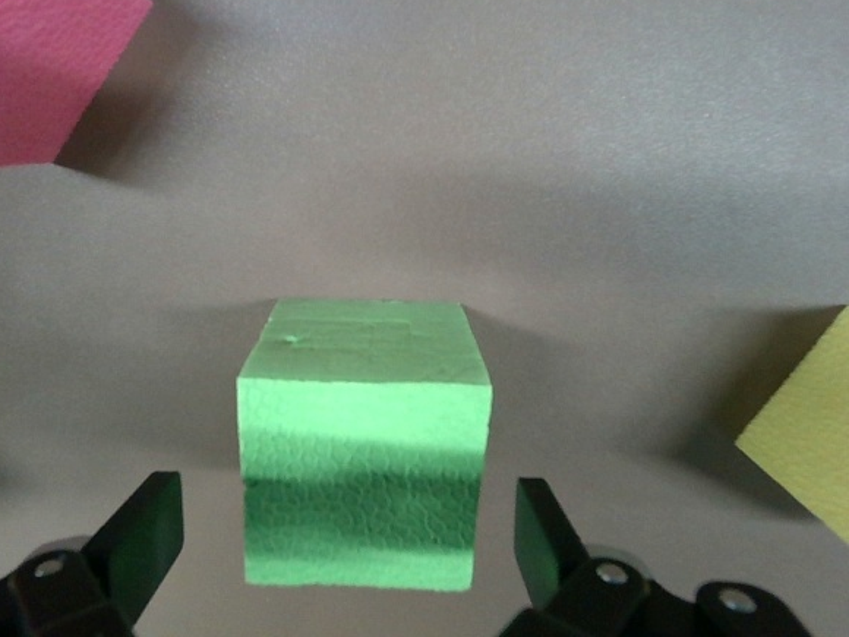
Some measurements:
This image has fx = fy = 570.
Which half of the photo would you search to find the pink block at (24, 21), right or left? Left
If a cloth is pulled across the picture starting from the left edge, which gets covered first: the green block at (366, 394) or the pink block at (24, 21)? The pink block
